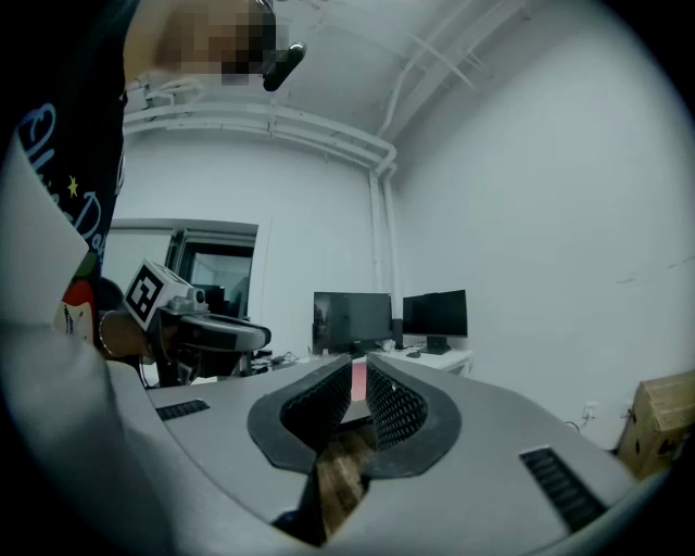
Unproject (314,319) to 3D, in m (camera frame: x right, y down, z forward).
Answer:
(-0.266, 0.284, 1.061)

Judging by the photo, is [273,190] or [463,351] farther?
[273,190]

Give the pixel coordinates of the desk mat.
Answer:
(358,380)

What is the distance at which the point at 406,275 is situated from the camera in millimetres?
1702

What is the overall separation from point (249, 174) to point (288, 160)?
0.46 m

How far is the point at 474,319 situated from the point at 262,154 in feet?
8.18

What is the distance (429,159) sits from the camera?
4.921 ft

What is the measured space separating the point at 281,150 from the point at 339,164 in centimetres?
69.4

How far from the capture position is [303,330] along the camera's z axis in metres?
1.22

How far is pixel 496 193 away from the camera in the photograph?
36.02 inches

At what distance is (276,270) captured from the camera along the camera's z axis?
1.23 metres

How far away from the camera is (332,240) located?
1.50 metres

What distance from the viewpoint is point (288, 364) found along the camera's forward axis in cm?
86.9

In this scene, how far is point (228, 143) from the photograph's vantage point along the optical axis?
4.004ft

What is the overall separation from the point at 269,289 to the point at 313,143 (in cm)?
156.2

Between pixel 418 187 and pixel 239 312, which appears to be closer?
pixel 239 312

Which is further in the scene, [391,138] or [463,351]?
[391,138]

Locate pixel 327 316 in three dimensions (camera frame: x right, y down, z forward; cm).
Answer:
(-18.4, 26.9, 109.8)
